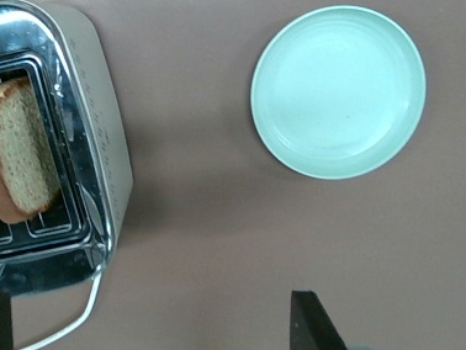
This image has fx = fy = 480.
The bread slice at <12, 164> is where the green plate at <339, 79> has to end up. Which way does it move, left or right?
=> left
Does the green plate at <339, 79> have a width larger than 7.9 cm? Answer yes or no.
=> yes
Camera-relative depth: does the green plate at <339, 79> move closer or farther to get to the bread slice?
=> closer
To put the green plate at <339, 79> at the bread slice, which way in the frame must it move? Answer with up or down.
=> down
